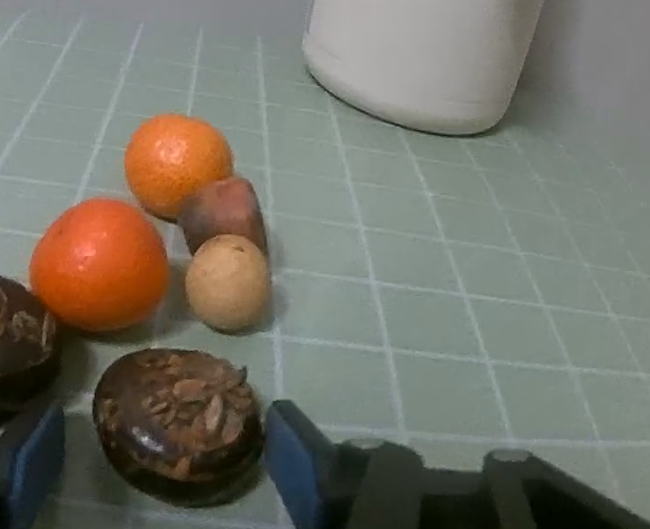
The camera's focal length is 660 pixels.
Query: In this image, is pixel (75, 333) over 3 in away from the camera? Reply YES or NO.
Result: YES
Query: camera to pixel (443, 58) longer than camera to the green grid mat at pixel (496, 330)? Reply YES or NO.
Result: YES
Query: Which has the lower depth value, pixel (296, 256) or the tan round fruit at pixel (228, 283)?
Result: That would be the tan round fruit at pixel (228, 283).
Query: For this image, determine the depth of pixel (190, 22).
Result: Estimated at 0.406 m.
